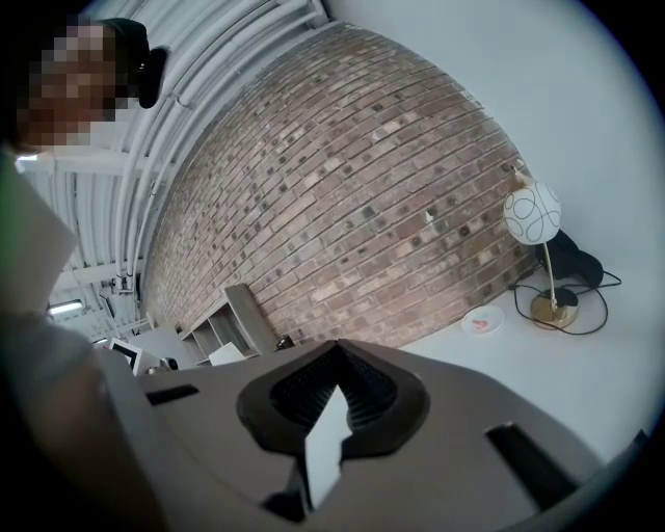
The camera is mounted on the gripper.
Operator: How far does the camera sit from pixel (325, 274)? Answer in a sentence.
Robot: From the viewpoint of this photo, pixel (325, 274) is 61.6 cm away.
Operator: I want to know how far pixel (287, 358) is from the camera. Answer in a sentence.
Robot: Along the camera's viewing axis, pixel (287, 358) is 7.7 cm out.
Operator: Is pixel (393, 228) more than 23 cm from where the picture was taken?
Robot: Yes.
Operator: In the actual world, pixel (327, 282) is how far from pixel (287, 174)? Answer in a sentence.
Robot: The direct distance between pixel (327, 282) and pixel (287, 174) works out to 49.1 cm.
